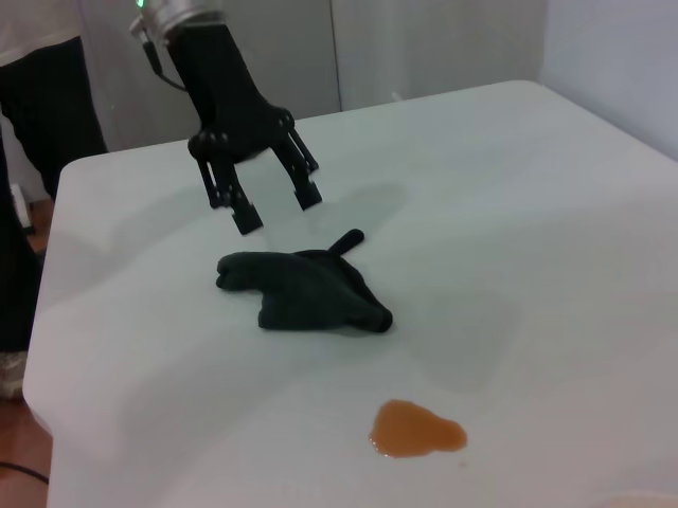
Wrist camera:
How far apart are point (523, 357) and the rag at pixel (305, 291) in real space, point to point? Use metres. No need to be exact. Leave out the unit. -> 0.15
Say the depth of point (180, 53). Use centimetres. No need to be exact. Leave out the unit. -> 41
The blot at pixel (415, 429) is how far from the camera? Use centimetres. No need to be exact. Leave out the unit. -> 38
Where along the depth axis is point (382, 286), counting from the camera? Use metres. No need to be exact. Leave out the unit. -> 0.49
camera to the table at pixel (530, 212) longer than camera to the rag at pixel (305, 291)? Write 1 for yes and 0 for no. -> 1
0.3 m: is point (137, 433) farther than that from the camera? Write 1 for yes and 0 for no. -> 1
